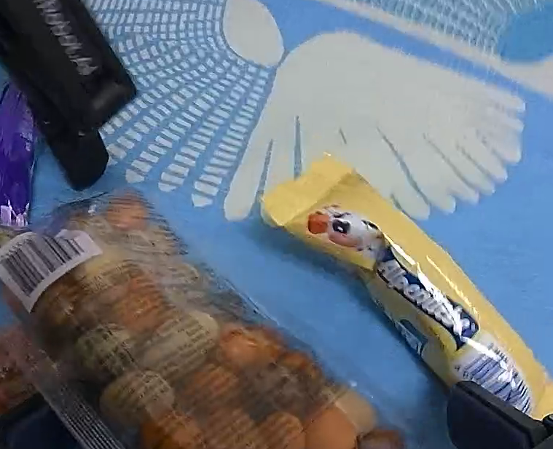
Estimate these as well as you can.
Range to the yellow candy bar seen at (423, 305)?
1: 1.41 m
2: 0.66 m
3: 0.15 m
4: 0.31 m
3
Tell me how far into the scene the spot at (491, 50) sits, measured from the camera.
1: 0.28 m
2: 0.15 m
1
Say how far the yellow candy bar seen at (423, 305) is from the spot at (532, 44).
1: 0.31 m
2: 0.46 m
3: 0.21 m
3
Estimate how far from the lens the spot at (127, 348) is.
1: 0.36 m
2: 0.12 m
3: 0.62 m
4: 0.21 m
2
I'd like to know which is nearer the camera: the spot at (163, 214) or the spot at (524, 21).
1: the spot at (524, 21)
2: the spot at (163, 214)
2
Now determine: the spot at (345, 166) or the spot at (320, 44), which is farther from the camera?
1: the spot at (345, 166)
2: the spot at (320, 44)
2
